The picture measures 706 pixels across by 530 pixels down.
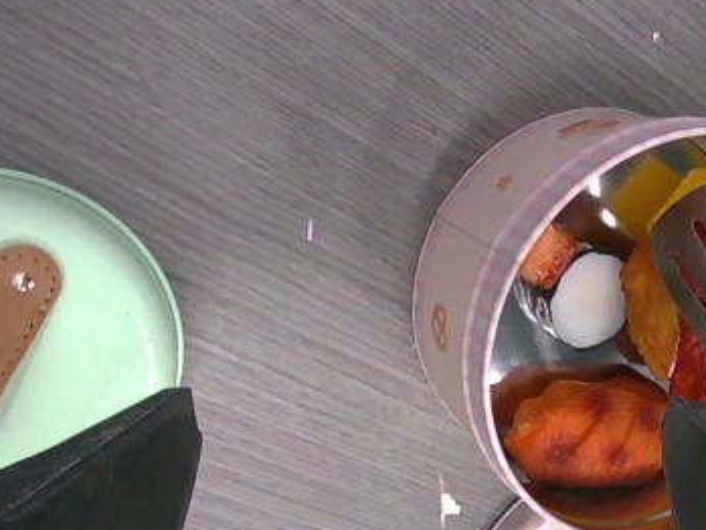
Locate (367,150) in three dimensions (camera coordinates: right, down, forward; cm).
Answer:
(0.5, -3.6, 25.7)

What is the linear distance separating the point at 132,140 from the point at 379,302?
9.2cm

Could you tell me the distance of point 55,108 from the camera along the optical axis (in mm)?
235

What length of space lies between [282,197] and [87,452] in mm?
152

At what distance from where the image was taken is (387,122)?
10.09 inches

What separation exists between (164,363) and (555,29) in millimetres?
164

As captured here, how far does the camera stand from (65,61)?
0.233 metres

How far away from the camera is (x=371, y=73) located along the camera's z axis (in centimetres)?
25.2

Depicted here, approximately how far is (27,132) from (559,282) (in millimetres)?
166

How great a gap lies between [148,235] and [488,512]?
0.540ft

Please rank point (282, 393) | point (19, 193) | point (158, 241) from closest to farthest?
point (19, 193)
point (158, 241)
point (282, 393)

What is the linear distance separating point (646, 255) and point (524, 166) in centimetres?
5.5

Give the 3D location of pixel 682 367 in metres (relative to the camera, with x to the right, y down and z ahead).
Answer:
(0.103, 0.032, 0.235)

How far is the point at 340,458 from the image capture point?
281 mm

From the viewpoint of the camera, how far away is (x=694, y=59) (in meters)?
0.275

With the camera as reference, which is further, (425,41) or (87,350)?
(425,41)

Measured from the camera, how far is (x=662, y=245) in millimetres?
236

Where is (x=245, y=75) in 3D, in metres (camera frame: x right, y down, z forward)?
(-0.031, -0.056, 0.244)

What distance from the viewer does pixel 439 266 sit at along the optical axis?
0.246 meters

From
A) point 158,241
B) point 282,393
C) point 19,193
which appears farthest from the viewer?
point 282,393

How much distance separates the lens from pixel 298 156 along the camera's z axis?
0.253 metres

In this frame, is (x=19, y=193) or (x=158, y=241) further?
(x=158, y=241)

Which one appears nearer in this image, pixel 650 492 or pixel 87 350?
pixel 87 350
